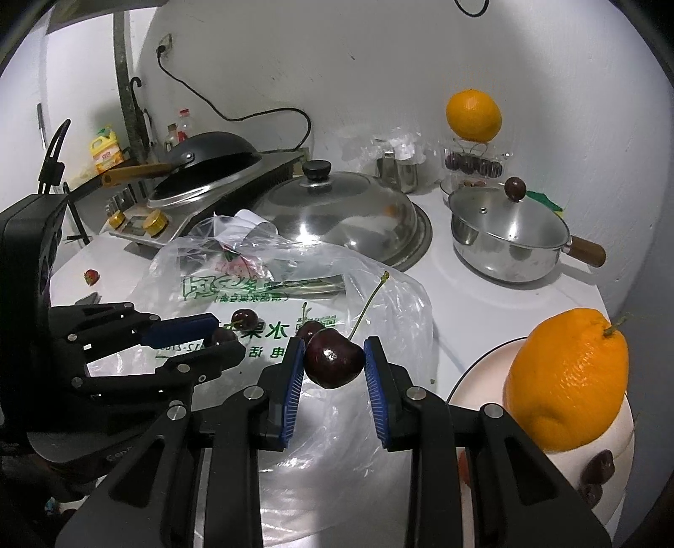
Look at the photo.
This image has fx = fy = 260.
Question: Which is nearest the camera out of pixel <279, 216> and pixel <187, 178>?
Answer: pixel <279, 216>

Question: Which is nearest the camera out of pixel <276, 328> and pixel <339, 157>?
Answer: pixel <276, 328>

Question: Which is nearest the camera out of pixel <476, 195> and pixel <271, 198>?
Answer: pixel <476, 195>

